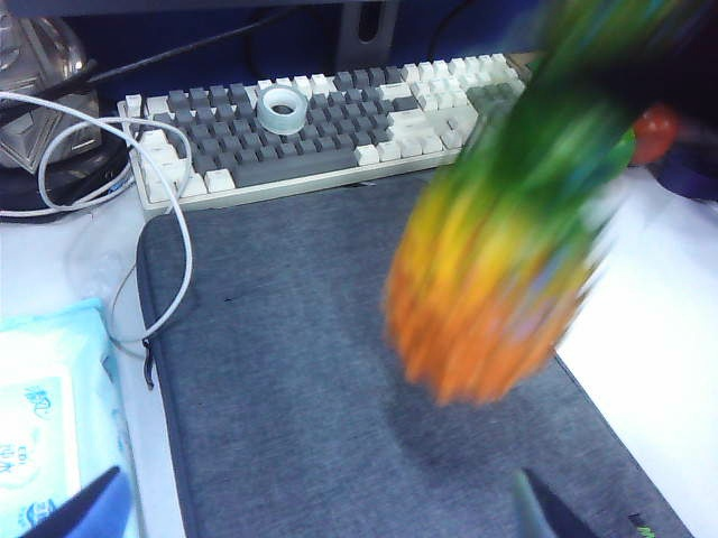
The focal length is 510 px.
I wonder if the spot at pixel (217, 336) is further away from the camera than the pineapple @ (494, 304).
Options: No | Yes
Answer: Yes
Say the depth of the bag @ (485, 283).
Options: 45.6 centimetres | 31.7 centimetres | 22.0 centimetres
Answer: 22.0 centimetres
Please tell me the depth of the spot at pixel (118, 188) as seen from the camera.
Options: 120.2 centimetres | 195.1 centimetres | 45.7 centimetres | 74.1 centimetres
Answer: 45.7 centimetres
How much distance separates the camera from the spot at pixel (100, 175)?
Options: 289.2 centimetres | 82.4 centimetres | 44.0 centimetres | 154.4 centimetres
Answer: 44.0 centimetres
